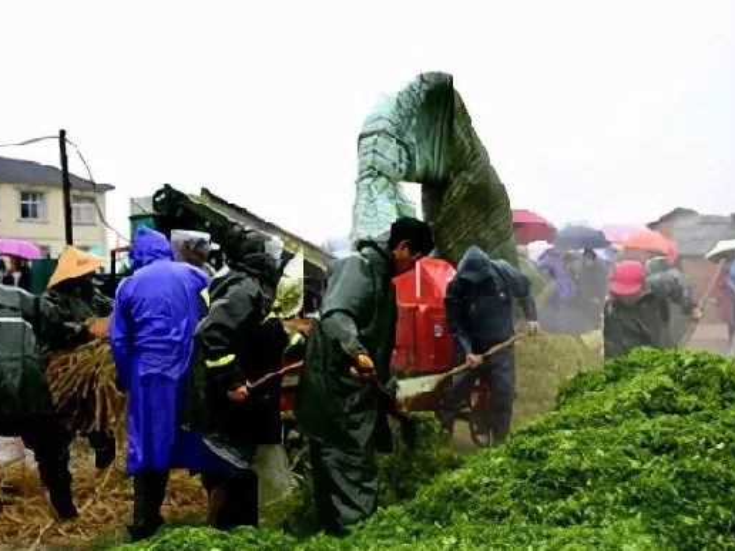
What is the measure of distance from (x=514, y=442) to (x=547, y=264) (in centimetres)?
919

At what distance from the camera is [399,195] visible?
7800 millimetres

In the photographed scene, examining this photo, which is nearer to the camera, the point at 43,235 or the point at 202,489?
the point at 202,489

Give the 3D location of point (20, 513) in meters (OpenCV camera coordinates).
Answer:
(-2.30, 1.58, 6.04)

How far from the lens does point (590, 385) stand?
452cm

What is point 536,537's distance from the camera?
2.95m

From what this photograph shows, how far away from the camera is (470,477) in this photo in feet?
11.6

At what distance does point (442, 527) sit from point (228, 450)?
65.5 inches

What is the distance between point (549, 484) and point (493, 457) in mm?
425

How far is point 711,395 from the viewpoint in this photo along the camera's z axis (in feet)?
12.8

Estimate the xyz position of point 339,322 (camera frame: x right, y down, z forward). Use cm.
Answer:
(-13, 22, 430)

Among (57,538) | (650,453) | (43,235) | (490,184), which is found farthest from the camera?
(43,235)

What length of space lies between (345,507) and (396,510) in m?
0.65

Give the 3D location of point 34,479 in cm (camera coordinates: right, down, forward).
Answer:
(-244, 150, 668)

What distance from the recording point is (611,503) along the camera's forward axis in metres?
3.08

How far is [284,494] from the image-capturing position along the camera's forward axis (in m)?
5.44

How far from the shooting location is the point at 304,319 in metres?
7.35

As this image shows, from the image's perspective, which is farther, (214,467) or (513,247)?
(513,247)

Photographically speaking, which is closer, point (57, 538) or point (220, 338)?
point (220, 338)

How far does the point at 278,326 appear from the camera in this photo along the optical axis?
5014 millimetres

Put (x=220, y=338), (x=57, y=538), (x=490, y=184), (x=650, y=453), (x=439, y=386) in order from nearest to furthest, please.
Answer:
(x=650, y=453)
(x=220, y=338)
(x=57, y=538)
(x=439, y=386)
(x=490, y=184)

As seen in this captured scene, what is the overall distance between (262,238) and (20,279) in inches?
279

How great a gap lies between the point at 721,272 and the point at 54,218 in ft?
99.1
